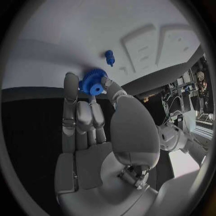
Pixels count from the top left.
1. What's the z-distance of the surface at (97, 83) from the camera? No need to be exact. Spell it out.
One hundred sixteen millimetres.
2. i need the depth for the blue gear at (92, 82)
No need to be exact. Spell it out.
One hundred seventeen millimetres.
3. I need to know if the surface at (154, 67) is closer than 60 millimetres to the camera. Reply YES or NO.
NO.
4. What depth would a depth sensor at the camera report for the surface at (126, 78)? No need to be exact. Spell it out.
One hundred eighty-six millimetres.
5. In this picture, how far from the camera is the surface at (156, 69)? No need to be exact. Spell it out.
One hundred forty-two millimetres.
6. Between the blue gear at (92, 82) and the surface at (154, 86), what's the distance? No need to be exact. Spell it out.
Five hundred thirteen millimetres.
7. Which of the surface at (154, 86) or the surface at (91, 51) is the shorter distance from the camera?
The surface at (91, 51).
